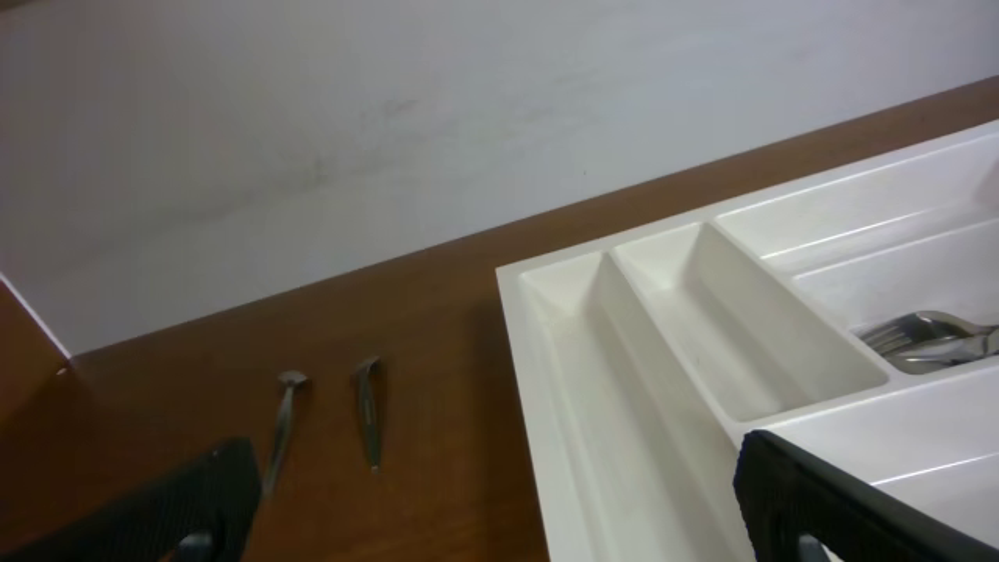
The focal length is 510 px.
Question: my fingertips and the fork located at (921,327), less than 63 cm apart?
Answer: Yes

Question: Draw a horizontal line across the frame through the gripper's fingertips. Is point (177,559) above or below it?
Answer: Below

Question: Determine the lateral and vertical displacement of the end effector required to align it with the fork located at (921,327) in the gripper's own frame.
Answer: 25.0 cm to the right, then 8.3 cm down

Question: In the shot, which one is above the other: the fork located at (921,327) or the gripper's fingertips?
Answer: The fork located at (921,327)

